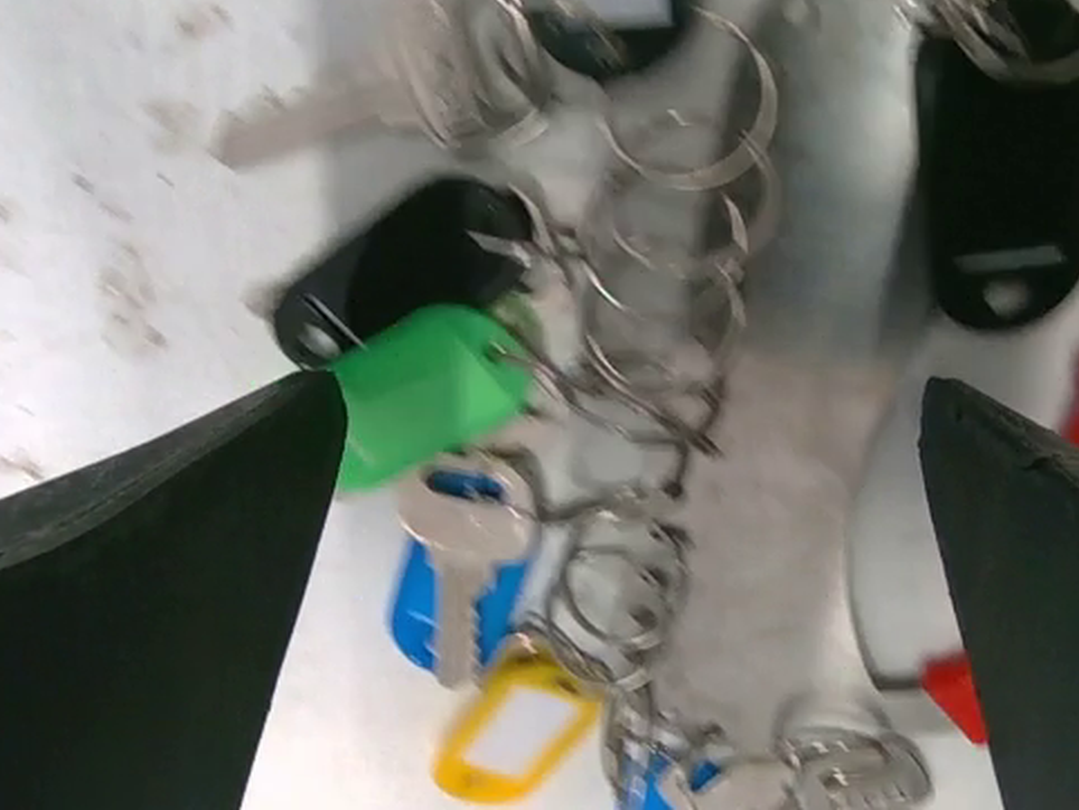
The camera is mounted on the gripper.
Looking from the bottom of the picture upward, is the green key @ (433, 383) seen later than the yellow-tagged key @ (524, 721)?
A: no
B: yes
B
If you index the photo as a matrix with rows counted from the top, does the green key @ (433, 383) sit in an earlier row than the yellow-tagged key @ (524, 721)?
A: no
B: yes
B
